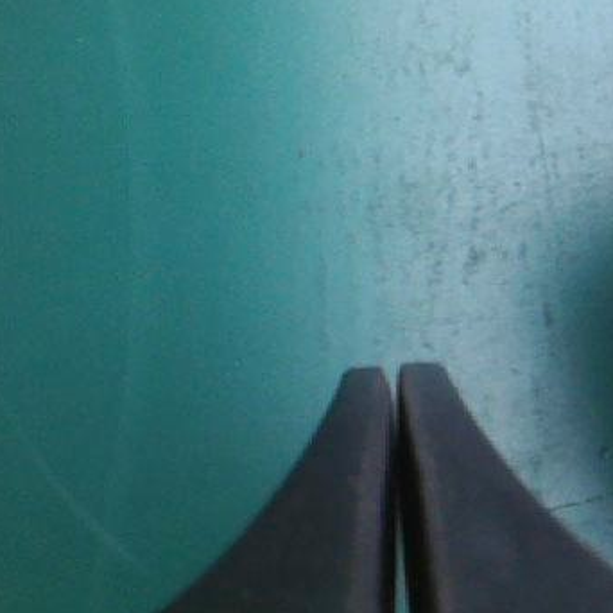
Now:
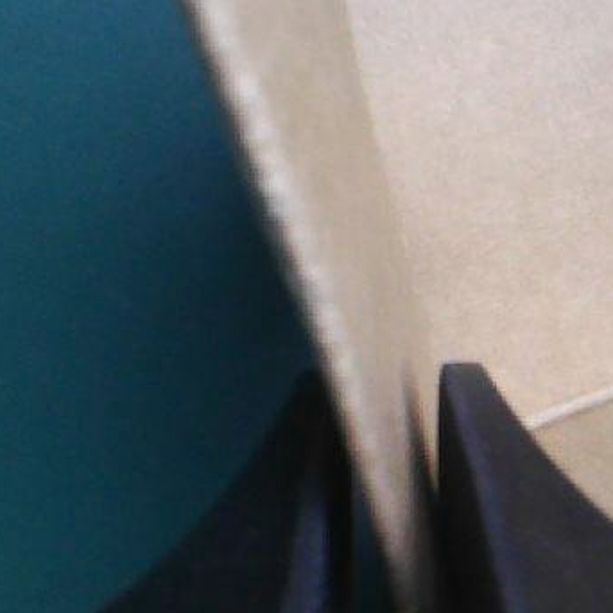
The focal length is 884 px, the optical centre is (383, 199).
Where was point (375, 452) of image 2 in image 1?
moved
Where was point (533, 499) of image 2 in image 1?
on the gripper
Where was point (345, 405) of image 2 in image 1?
moved
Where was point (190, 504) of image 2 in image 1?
out of view
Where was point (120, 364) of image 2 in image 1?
out of view
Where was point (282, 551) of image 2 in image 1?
on the gripper
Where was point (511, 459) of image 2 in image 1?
on the gripper
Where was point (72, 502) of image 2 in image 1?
out of view
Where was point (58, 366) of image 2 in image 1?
out of view
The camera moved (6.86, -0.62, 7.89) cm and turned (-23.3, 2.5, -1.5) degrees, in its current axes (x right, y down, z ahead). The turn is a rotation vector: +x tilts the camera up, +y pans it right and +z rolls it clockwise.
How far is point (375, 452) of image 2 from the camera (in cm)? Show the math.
In image 1: it moved, so can't triangulate
Depth by eye: about 8.7 cm
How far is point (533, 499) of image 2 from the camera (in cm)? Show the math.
In image 1: it moves with the camera, so can't triangulate
Depth by eye: about 8.2 cm
